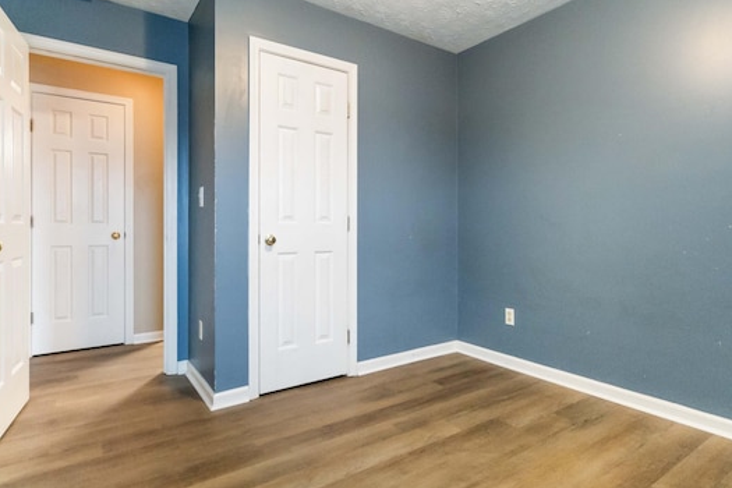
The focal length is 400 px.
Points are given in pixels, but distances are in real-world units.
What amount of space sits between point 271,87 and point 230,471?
2.02 m

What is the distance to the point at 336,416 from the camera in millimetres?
2141

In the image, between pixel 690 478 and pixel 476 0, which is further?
pixel 476 0

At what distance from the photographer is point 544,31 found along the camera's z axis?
2655 millimetres

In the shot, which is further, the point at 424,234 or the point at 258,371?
the point at 424,234

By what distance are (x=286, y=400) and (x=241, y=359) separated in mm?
357

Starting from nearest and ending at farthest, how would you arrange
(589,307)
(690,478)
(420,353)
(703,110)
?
(690,478) → (703,110) → (589,307) → (420,353)

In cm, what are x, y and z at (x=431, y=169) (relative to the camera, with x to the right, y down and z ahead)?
(52, -58, 315)

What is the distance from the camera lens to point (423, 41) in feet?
10.1

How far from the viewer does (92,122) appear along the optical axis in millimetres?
3438

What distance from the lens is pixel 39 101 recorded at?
3251 mm

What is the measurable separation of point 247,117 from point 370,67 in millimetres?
989

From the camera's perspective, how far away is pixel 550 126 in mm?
2639

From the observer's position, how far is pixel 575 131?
8.23 ft

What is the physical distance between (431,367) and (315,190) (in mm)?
1511

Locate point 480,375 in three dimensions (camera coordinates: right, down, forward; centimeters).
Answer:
(79, 91, 272)

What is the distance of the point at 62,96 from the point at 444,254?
332 centimetres

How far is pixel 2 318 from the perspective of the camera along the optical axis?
1.92m

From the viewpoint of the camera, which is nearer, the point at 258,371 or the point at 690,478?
the point at 690,478

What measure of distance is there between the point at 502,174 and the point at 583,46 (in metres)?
0.92

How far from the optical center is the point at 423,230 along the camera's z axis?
3108 mm

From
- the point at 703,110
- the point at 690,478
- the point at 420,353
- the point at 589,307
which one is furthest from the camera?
the point at 420,353

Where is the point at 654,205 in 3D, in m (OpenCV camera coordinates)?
(1.57, -0.21, 2.14)
